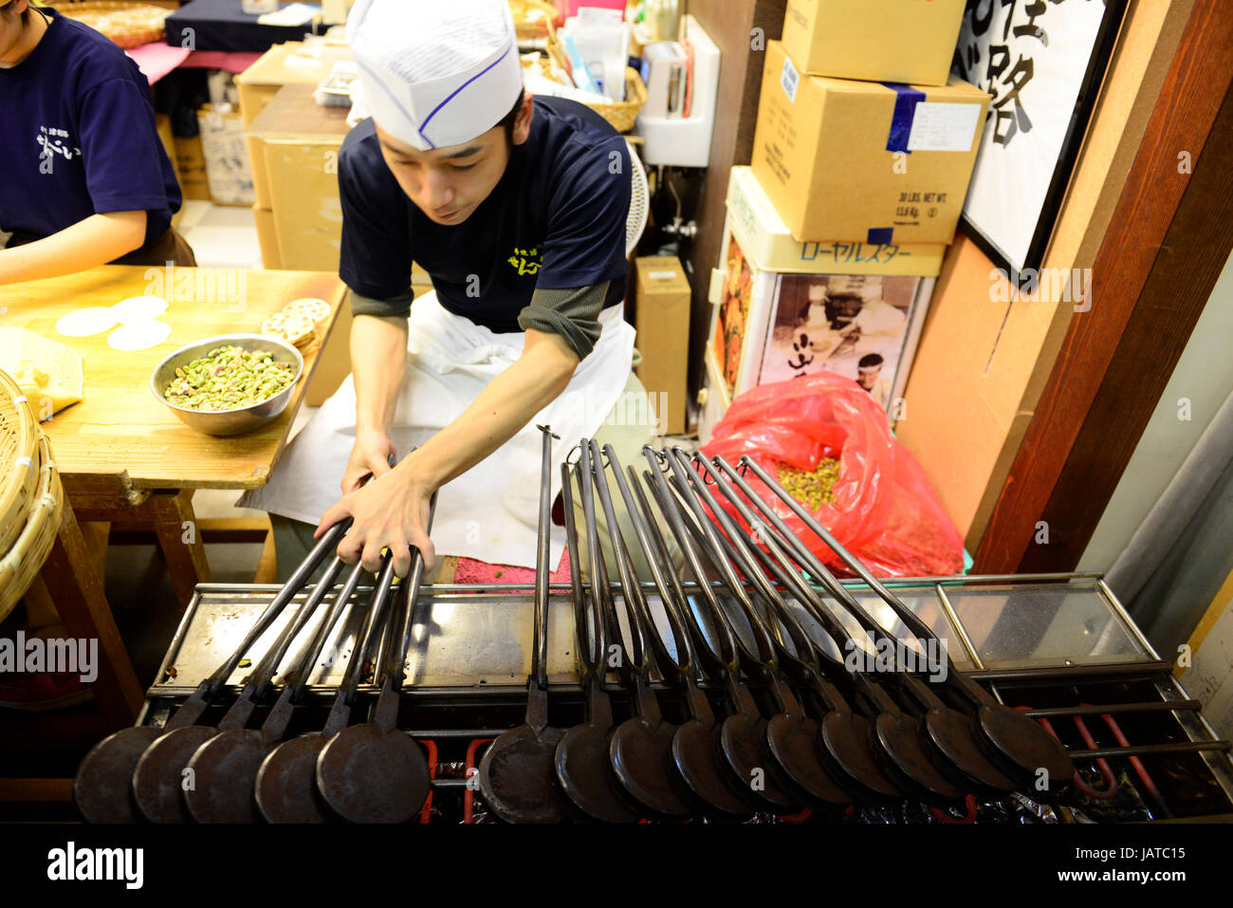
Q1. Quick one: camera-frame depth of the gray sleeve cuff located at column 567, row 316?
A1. 1376 millimetres

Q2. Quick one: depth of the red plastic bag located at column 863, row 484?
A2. 1675 millimetres

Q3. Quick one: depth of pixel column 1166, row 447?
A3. 1505 millimetres

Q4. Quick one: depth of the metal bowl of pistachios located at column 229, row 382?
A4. 1376 millimetres

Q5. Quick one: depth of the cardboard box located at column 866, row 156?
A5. 1763 millimetres

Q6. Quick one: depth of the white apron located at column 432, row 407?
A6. 1569 millimetres

